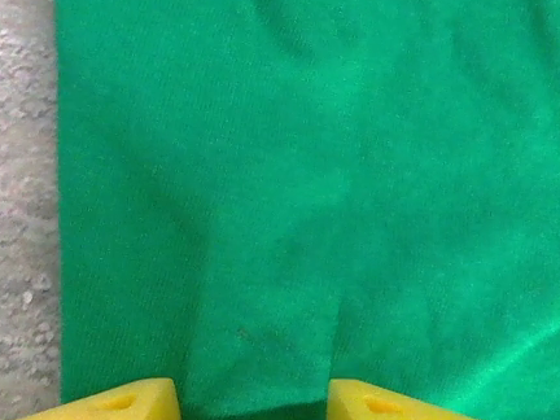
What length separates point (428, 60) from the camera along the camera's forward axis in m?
0.119

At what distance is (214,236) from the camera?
9.4 centimetres

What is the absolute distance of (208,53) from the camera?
9.7 centimetres

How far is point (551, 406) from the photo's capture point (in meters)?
0.126

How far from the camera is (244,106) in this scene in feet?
0.323

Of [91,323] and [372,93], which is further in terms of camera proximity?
[372,93]

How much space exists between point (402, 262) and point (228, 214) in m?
0.040

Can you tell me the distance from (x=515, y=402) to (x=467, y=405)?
14mm

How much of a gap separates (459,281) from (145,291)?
0.069 meters

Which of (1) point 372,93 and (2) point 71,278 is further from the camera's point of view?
(1) point 372,93

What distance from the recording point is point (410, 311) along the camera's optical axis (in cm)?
11.0

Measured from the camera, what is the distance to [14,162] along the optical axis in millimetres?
84

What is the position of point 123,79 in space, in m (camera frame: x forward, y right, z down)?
(0.090, -0.028, -0.024)

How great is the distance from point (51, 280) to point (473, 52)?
0.106m

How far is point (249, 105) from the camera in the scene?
0.099 metres

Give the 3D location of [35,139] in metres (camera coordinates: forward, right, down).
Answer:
(0.086, -0.043, -0.012)

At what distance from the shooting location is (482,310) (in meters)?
0.117

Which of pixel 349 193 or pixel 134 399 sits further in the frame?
pixel 349 193

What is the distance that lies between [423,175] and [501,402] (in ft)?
0.183

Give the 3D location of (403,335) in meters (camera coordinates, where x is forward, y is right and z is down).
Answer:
(0.109, 0.026, 0.026)
